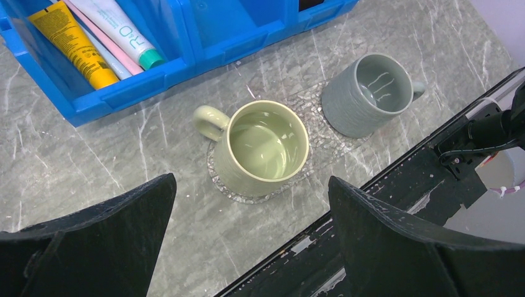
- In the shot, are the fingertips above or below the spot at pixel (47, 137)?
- The fingertips appear below the spot at pixel (47, 137) in the shot.
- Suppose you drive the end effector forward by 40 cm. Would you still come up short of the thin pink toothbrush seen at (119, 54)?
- no
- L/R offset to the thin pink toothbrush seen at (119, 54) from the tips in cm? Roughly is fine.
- Roughly 18 cm to the left.
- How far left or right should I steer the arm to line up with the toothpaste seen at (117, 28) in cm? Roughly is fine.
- Just about 18 cm to the left.
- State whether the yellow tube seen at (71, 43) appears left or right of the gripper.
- Going by the photo, left.
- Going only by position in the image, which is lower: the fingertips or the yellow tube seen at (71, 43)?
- The fingertips are lower in the image.
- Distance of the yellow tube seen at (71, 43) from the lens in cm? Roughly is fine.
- Approximately 32 cm.
